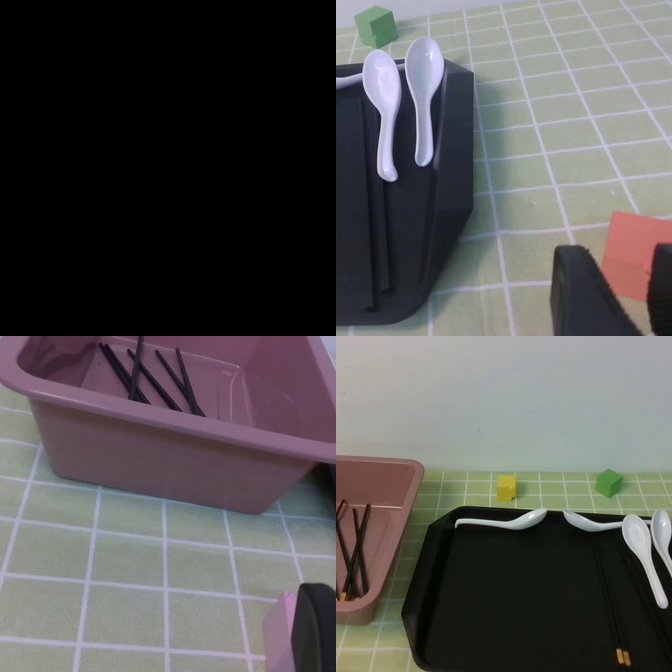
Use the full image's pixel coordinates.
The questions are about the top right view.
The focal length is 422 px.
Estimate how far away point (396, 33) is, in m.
0.526
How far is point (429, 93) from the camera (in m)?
0.408
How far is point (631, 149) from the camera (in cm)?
33.3
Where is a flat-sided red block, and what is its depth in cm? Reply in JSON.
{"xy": [639, 247], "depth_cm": 23.3}
